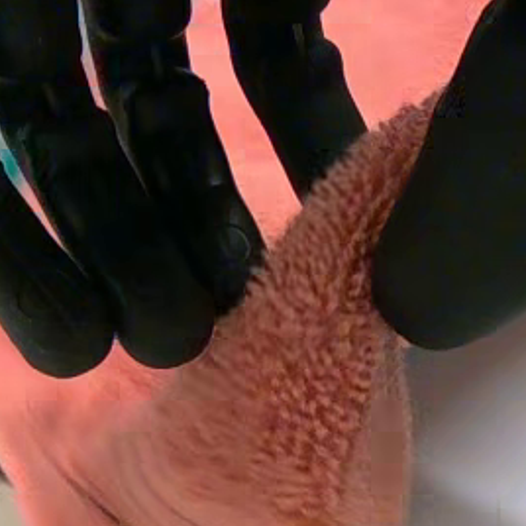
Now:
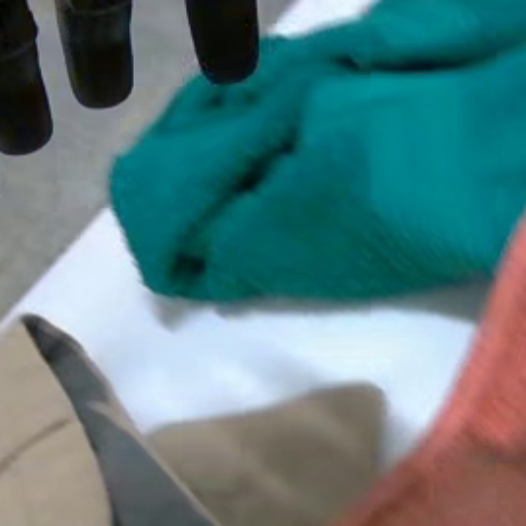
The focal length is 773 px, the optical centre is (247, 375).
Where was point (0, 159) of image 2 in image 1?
out of view
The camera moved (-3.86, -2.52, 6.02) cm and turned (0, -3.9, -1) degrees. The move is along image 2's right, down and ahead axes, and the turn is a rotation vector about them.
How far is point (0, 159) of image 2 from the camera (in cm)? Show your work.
In image 1: out of view, so can't triangulate
Depth ≈ 55.4 cm
